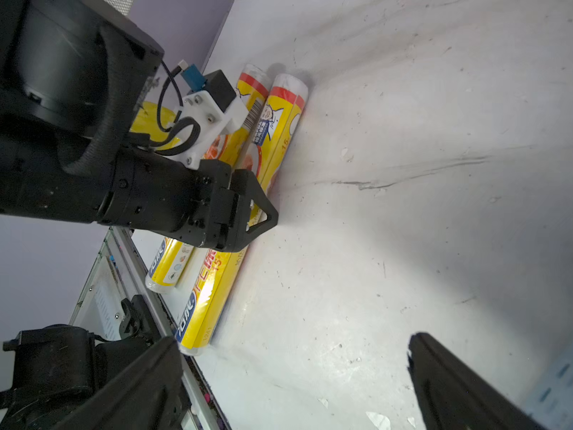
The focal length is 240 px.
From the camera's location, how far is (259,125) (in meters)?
0.271

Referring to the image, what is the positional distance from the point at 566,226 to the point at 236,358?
29.6 cm

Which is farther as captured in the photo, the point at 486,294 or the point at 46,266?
the point at 46,266

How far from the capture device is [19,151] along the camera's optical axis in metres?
0.126

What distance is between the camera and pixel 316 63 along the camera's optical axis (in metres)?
0.285

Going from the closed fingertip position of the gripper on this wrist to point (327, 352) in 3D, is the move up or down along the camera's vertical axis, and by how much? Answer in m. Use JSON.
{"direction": "down", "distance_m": 0.063}

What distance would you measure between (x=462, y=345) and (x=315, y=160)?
0.189 metres

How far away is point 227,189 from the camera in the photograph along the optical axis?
0.667 ft

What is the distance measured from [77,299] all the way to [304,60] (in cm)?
68.6

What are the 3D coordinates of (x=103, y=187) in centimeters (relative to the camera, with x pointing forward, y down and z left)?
(15.6, -1.7, 11.6)

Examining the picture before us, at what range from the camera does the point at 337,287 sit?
21.7cm

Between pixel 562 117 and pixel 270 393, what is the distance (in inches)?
12.06

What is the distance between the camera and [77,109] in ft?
0.398

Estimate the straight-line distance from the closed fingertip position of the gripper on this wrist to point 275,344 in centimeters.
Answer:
16.5

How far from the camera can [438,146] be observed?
0.621 ft

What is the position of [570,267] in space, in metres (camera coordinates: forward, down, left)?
(0.136, 0.028, -0.166)

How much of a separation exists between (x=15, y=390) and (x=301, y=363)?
27.0cm

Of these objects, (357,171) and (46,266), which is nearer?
(357,171)

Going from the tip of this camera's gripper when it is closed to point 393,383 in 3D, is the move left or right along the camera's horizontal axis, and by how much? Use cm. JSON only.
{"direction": "right", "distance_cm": 7.6}

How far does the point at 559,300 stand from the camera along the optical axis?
0.446ft

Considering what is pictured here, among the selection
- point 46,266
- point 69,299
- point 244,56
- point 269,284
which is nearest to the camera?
point 269,284

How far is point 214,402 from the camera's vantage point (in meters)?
0.278

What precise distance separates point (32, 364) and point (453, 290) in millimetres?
388

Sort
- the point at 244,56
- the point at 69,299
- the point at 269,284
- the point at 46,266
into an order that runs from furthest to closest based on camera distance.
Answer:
the point at 69,299 > the point at 46,266 > the point at 244,56 > the point at 269,284

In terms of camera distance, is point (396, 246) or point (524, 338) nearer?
point (524, 338)

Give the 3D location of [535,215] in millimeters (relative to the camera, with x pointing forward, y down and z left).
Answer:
(148, 0, -158)

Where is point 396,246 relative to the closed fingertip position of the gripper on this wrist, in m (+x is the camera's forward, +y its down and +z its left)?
(0.098, -0.025, -0.087)
